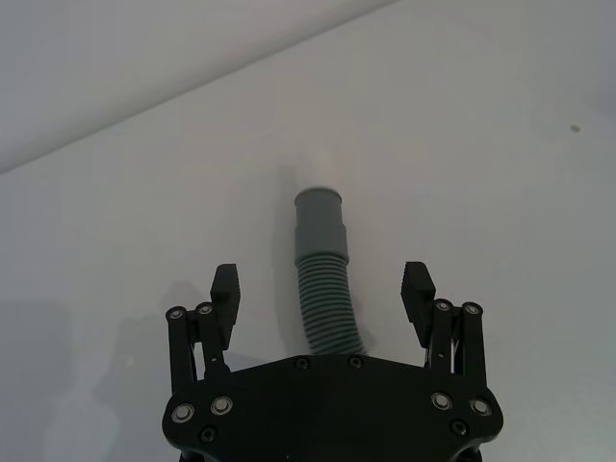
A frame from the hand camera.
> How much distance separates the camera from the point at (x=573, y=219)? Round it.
21 cm
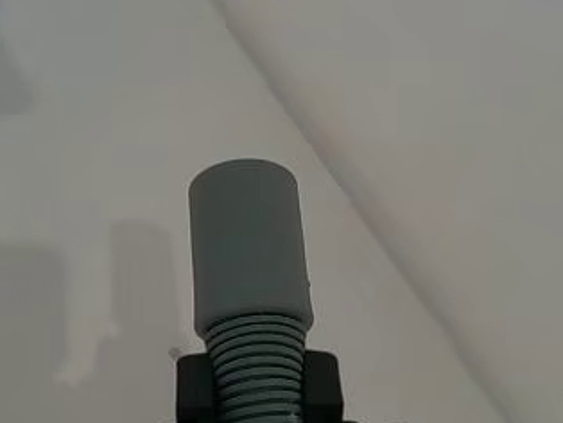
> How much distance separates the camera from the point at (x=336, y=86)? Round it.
39 cm
